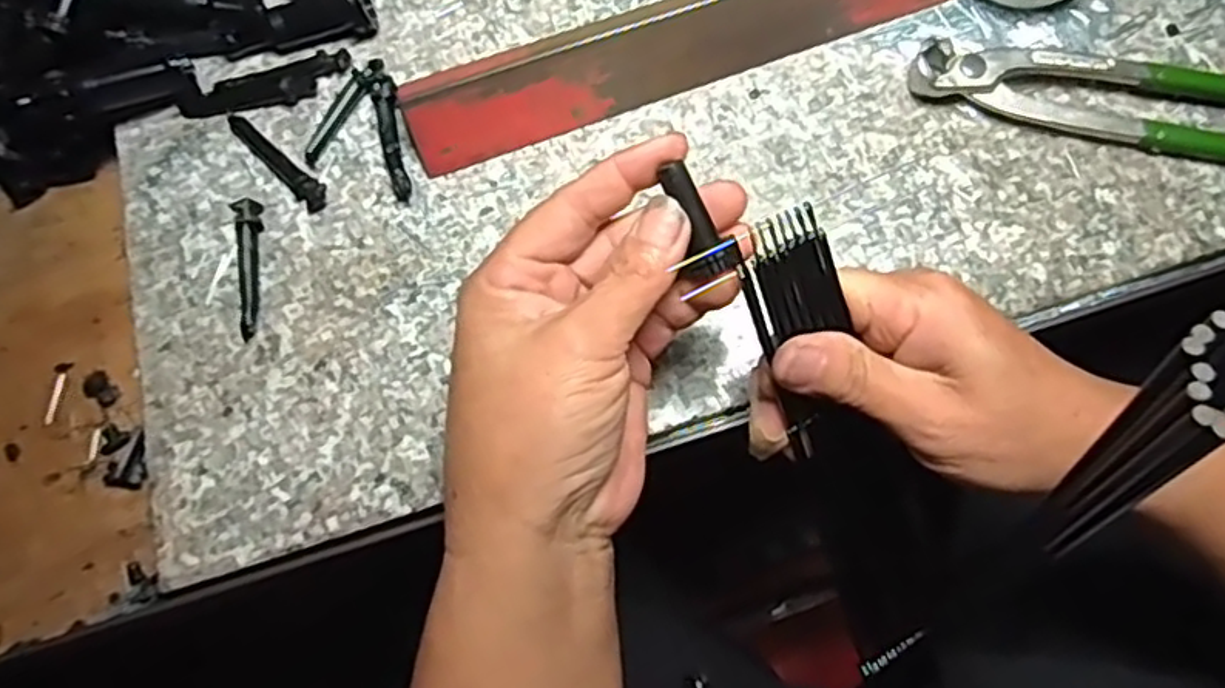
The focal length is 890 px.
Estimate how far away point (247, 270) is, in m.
0.358
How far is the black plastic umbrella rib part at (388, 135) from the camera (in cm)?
38.6
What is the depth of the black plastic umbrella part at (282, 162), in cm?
38.1
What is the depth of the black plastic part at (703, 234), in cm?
28.6
